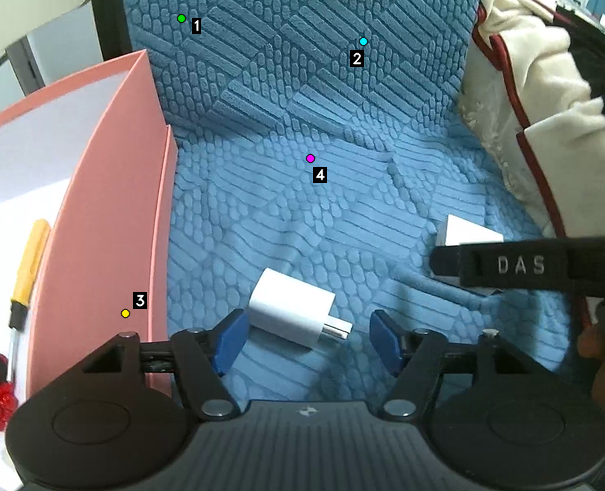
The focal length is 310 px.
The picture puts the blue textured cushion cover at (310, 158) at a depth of 30 cm.
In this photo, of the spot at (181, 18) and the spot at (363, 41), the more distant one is the spot at (363, 41).
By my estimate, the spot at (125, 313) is 14 cm from the camera.
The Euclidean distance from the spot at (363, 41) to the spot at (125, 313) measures 31 cm.
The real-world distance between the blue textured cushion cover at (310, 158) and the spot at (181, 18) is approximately 19 cm.
